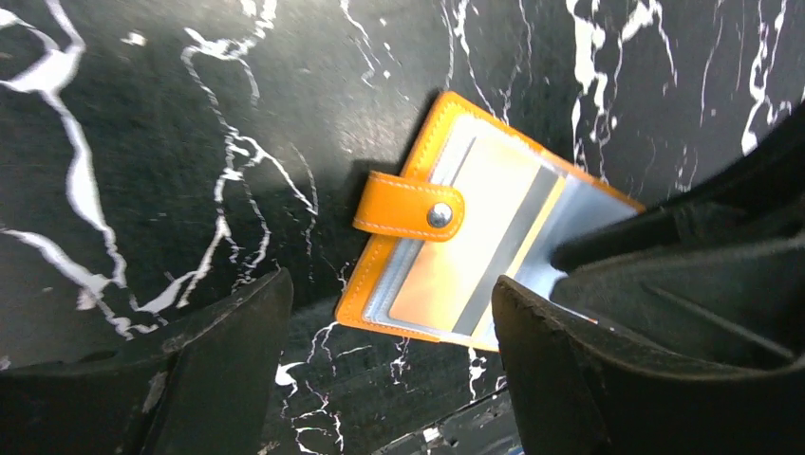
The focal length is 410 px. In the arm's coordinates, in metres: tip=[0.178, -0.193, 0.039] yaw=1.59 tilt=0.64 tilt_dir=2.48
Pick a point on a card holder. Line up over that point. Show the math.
Card holder: pixel (487, 199)
Spot straight below the gripper: (369, 259)
Gap right in the picture ≈ 0.051 m
Gap up in the picture ≈ 0.020 m
Picture right, in the arm's axes = (cos(yaw), sin(yaw)) = (cos(1.59), sin(1.59)) = (-0.019, 1.000)
Picture up, in the arm's axes = (-sin(yaw), cos(yaw)) = (-1.000, -0.019)
Move = gap right × picture right + gap up × picture up = 0.051 × (-0.019, 1.000) + 0.020 × (-1.000, -0.019) = (-0.021, 0.051) m
New position = tip + move = (0.178, -0.193) + (-0.021, 0.051) = (0.157, -0.142) m
Distance to move = √((-0.021)² + 0.051²) = 0.055 m
Already lined up (within 0.02 m)? 0.055 ≥ 0.02, so no
